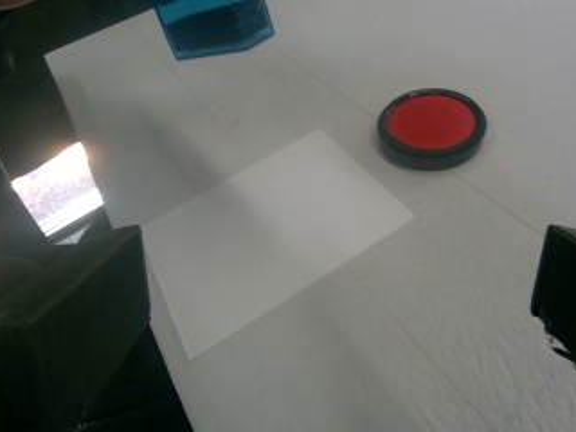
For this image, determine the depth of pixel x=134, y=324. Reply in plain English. Pixel x=134, y=324 appears at a camera distance of 3 inches.
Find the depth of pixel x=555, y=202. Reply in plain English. The z-distance from the camera to pixel x=555, y=202 is 8 inches.
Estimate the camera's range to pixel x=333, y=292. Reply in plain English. As far as I can tell, pixel x=333, y=292 is 8 inches from the camera.
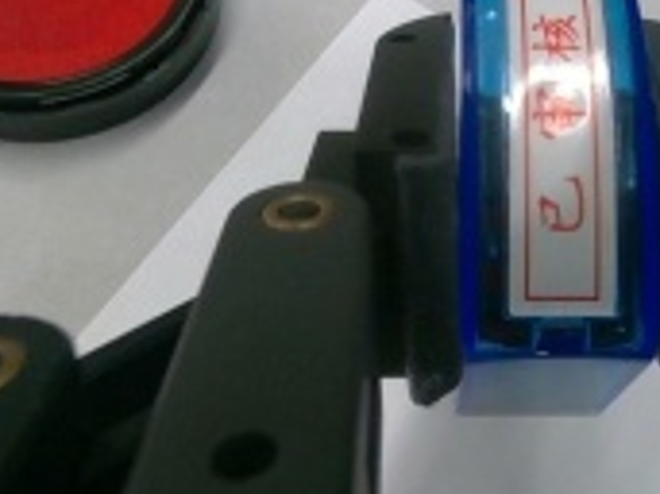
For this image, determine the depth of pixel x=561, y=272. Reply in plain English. Pixel x=561, y=272 appears at a camera distance of 4 inches.
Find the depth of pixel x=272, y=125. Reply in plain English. The z-distance from the camera to pixel x=272, y=125 is 7 inches.
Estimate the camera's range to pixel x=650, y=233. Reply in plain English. As far as I can tell, pixel x=650, y=233 is 4 inches from the camera.
